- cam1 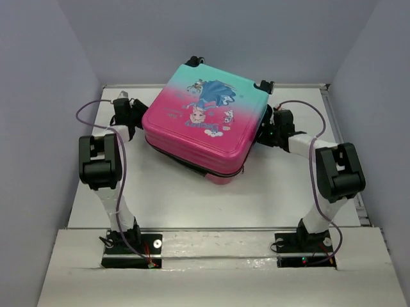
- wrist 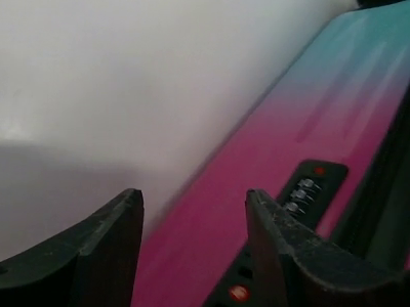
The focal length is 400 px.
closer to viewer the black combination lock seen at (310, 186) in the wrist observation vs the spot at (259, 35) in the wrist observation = the black combination lock seen at (310, 186) in the wrist observation
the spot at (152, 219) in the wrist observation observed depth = 8.4 inches
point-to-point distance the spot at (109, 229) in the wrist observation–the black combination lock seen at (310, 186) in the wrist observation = 4.2 inches
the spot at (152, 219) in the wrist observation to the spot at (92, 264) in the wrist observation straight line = 4.9 inches
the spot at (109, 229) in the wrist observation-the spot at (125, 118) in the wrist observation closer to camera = the spot at (109, 229) in the wrist observation
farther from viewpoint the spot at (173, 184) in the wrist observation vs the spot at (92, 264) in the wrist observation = the spot at (173, 184) in the wrist observation
